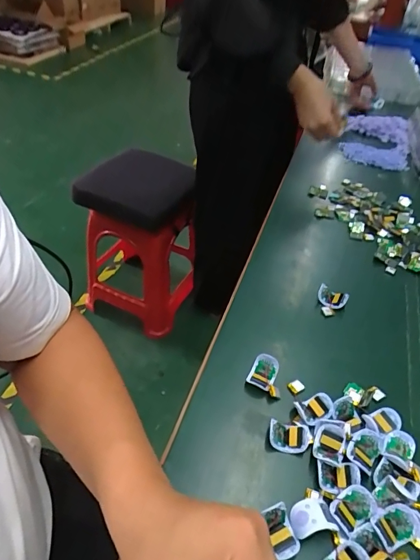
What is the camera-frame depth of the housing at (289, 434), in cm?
43.9
